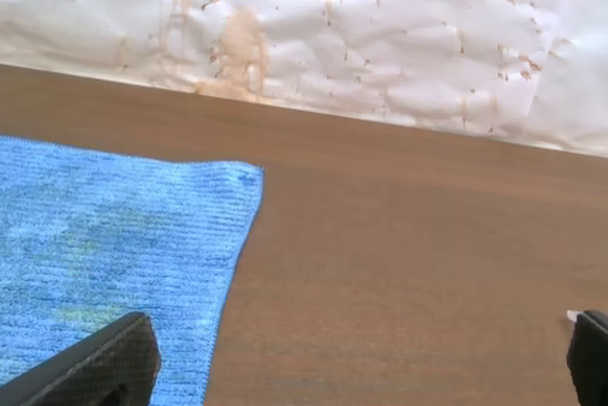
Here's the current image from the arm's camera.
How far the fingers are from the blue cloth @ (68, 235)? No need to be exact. 33 cm from the fingertips.
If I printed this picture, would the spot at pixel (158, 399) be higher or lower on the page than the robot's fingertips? The spot at pixel (158, 399) is lower in the picture.
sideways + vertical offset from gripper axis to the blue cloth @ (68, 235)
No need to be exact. Go 23 cm left and 12 cm down.
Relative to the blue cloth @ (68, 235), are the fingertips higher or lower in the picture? In the picture, the fingertips appear lower than the blue cloth @ (68, 235).
